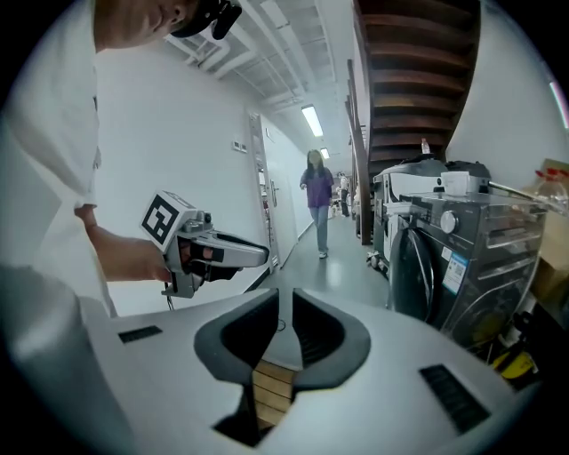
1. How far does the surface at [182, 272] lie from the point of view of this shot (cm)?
About 14.8 cm
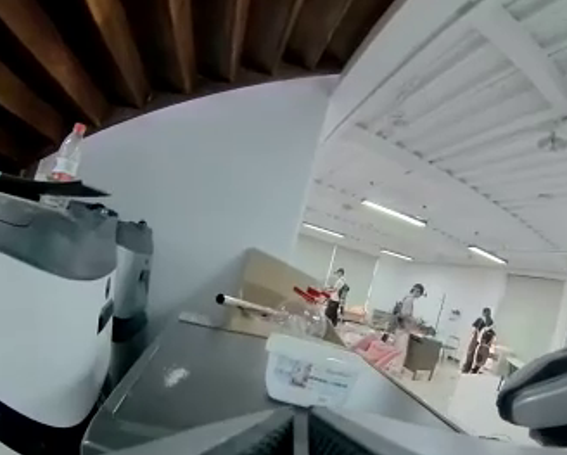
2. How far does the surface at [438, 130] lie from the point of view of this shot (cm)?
About 216.8 cm
